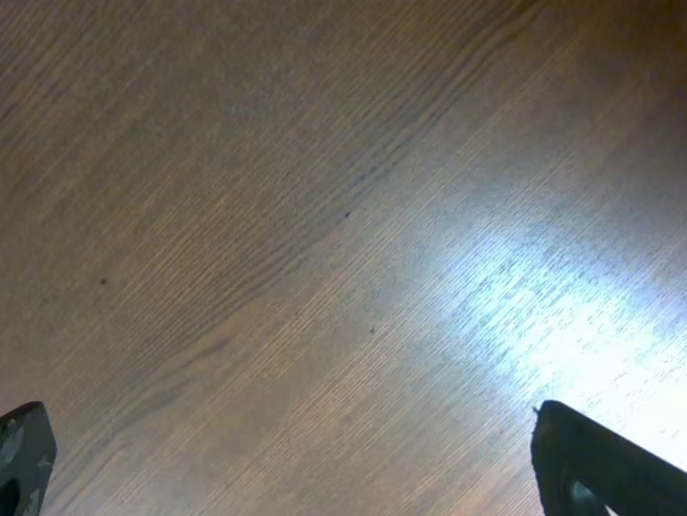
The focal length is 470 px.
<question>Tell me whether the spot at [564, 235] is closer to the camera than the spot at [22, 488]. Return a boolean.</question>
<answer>False</answer>
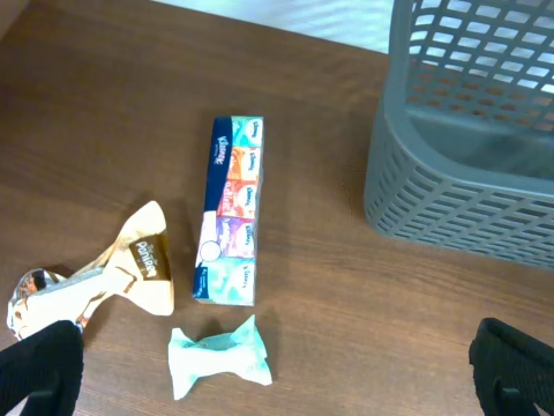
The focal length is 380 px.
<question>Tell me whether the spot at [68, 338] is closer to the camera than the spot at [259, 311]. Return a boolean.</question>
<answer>True</answer>
